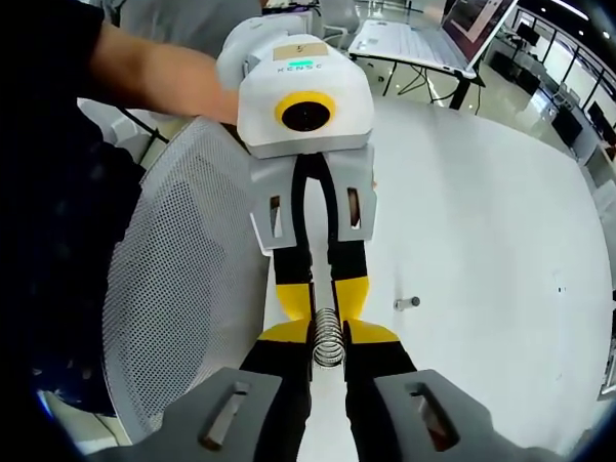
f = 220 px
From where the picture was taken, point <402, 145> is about 36.3 cm away.
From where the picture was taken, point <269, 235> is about 12.9 cm away.
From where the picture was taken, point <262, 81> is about 7.8 cm away.
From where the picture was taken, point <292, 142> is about 11.6 cm away.
